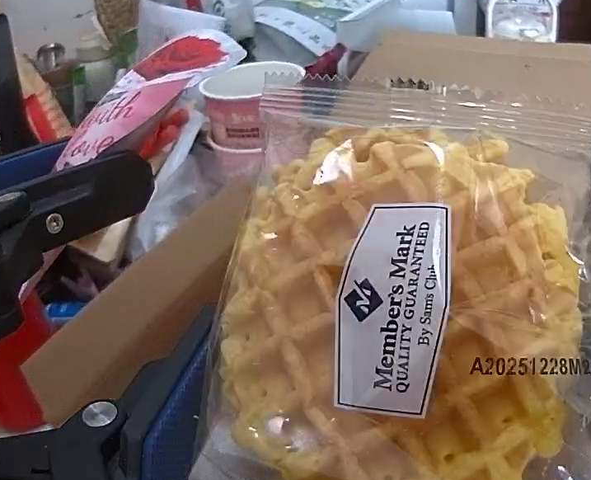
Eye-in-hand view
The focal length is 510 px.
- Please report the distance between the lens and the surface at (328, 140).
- 12.2 centimeters.
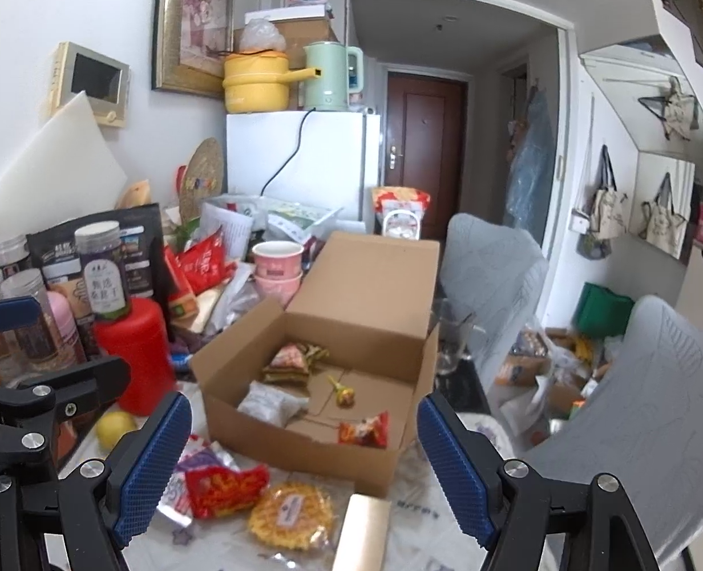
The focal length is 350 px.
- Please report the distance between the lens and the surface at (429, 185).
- 380.9 centimeters.
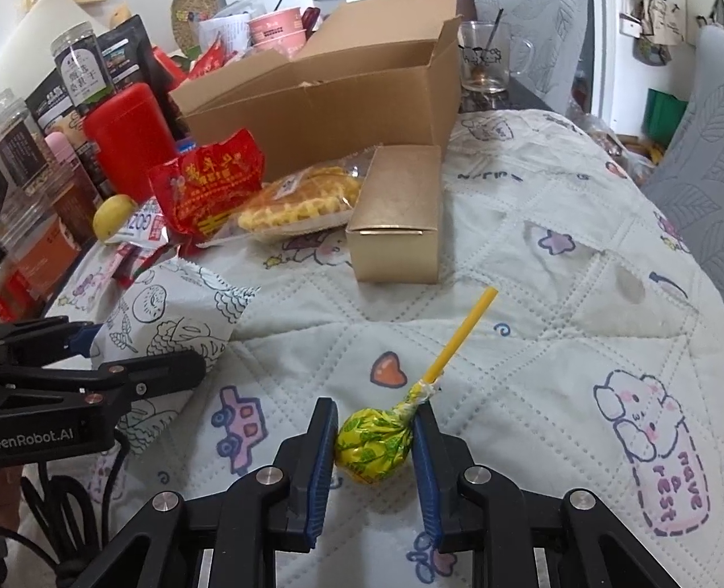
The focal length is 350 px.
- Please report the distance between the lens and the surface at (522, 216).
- 19.9 centimeters.
